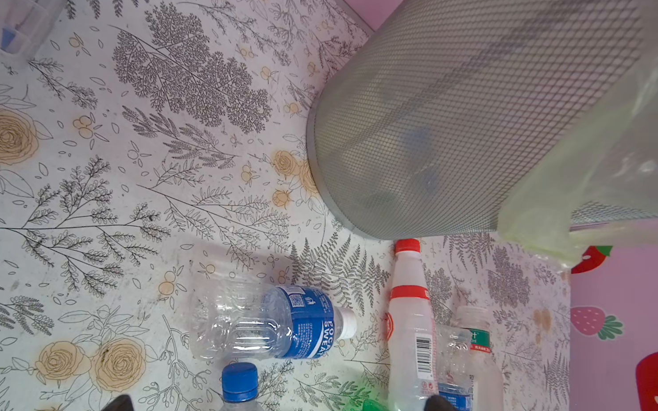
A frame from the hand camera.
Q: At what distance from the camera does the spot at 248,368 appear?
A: about 9.1in
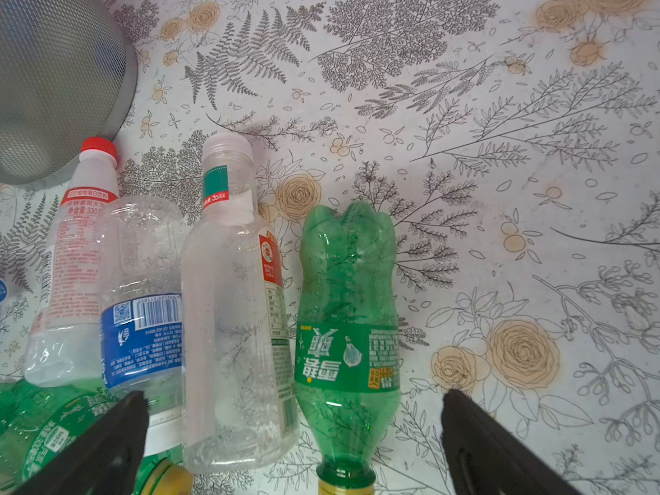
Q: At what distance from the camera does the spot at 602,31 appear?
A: about 9.6in
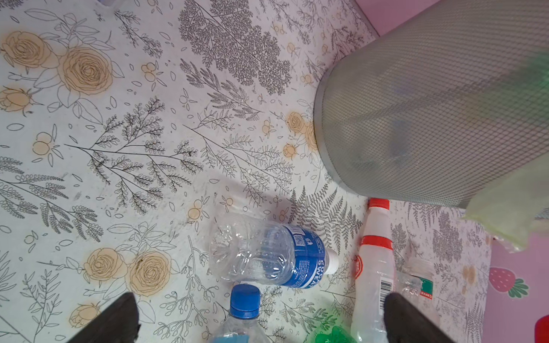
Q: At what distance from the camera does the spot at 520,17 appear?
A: about 7.4in
